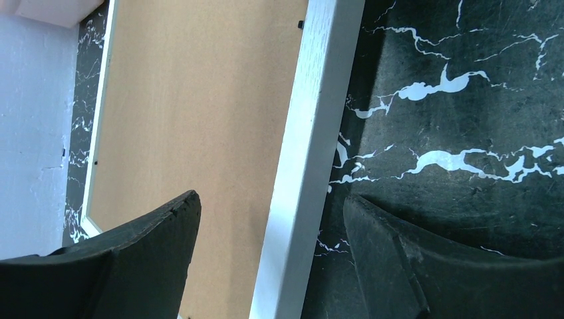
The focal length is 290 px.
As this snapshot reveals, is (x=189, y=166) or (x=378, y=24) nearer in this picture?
(x=378, y=24)

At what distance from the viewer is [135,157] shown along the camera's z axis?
11.33 inches

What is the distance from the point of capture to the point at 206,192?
0.690 ft

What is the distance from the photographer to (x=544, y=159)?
10.2 centimetres

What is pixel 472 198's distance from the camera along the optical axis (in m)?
0.116

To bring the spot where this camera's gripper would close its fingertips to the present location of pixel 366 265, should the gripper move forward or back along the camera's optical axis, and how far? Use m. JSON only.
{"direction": "back", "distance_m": 0.035}

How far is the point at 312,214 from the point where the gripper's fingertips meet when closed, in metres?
0.024

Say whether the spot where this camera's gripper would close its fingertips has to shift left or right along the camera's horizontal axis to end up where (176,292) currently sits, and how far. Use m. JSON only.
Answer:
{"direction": "left", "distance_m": 0.038}

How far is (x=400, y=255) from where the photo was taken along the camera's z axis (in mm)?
84

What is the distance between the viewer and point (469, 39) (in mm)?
120

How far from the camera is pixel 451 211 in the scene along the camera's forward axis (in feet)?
0.396

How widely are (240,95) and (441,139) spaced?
0.122 meters

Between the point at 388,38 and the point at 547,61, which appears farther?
the point at 388,38

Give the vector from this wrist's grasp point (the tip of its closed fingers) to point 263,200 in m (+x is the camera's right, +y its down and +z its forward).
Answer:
(-0.006, 0.006, 0.027)

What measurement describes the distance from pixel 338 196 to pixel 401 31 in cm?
8.8

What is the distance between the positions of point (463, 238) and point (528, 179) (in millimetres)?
32

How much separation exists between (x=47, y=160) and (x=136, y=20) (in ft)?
1.284

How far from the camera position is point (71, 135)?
0.537 metres

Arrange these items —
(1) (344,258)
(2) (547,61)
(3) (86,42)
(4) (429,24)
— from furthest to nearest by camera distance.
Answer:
(3) (86,42)
(1) (344,258)
(4) (429,24)
(2) (547,61)

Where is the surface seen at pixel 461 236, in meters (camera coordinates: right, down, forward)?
(0.077, 0.031, 0.118)

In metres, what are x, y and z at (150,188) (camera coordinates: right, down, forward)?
(-0.116, 0.024, 0.264)

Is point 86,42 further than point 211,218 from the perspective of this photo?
Yes

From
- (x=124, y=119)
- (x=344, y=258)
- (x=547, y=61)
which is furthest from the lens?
(x=124, y=119)

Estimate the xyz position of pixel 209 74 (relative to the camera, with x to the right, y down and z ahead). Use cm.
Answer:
(-5.0, -6.6, 21.5)

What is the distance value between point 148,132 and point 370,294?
0.239 m

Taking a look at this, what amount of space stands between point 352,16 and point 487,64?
6.6 centimetres

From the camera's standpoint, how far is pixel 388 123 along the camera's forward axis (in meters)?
0.141
